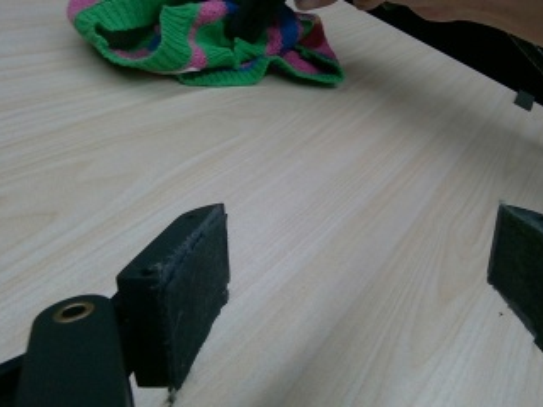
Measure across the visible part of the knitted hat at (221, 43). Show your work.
Real span ≈ 18.6 cm
Opposite edges: (90, 43), (326, 43)
Apparent span = 326 - 90 = 236 px
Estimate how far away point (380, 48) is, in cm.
41.9
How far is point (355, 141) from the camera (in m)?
0.28
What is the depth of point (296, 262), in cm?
18.7
